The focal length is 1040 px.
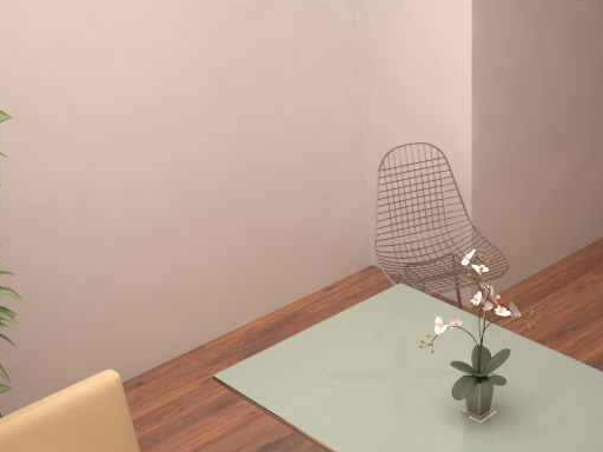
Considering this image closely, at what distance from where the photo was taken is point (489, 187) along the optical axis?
16.1 ft

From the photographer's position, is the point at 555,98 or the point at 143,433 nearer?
the point at 143,433

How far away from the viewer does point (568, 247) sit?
5491 millimetres

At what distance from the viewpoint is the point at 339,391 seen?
3504 mm

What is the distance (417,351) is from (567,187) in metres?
1.99

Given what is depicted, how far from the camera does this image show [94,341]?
180 inches

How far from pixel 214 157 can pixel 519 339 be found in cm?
171

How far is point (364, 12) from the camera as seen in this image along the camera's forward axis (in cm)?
503

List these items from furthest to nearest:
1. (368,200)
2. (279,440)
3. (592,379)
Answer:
(368,200) > (279,440) > (592,379)

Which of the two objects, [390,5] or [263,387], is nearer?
[263,387]

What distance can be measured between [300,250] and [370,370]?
168 cm

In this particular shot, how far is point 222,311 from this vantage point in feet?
16.4

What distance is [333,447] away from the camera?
3.21 m

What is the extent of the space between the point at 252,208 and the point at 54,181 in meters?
1.02

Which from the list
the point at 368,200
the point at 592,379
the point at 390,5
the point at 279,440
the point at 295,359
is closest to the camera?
the point at 592,379

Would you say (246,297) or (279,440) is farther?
(246,297)

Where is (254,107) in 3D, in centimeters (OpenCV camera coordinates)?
(-20, -52, 482)

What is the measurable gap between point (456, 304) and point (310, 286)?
0.76 metres

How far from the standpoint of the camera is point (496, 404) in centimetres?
335

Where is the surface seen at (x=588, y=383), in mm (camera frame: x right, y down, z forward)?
(966, 522, 3416)

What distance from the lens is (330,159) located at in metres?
5.20

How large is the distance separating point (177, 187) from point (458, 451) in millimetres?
2019

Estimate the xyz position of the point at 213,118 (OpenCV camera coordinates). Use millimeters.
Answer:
(-375, -457, 4690)
